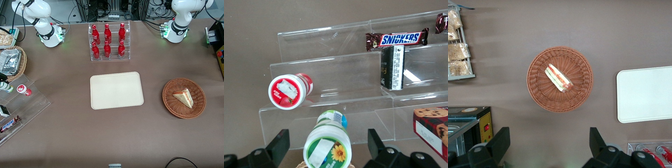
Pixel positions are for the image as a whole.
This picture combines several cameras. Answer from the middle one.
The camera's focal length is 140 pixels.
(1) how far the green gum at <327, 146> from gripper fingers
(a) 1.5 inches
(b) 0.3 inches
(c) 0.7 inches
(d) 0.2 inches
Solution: c
